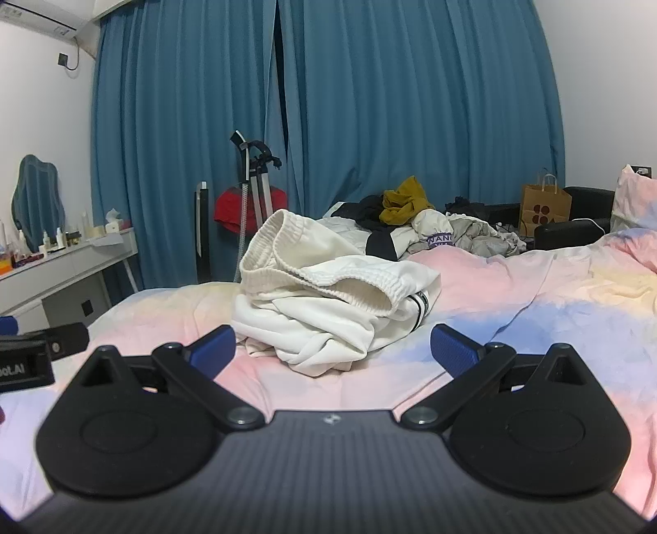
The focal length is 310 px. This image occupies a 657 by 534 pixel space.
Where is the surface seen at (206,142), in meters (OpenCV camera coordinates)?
(-0.734, -0.667, 1.555)

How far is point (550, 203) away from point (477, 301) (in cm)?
121.5

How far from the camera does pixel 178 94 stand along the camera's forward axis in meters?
1.47

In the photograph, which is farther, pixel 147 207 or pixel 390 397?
pixel 147 207

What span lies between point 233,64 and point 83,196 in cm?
135.5

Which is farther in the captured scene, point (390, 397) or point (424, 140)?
point (424, 140)

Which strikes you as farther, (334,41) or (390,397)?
(334,41)

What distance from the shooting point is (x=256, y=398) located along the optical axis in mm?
352

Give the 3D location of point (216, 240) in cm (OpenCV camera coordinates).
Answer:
(-67.9, -10.7, 166.0)

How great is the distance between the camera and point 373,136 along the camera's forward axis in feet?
5.22

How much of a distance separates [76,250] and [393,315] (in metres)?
1.58

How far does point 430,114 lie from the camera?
1513mm

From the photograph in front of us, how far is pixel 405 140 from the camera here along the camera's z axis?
157.1 centimetres

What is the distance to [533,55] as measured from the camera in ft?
4.25

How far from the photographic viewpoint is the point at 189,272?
1715mm

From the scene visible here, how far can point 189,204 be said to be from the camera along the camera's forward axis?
1.64m

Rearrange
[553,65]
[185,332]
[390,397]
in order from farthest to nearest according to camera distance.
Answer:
[553,65], [185,332], [390,397]

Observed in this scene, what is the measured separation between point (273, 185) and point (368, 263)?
138.0 centimetres

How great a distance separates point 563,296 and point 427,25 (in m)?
1.69

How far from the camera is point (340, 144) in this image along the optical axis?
161.5 cm

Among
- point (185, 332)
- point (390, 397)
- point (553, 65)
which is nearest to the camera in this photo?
point (390, 397)

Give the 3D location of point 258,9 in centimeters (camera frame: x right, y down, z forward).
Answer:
(-47.9, -156.1, 139.7)

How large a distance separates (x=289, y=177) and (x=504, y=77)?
1444mm
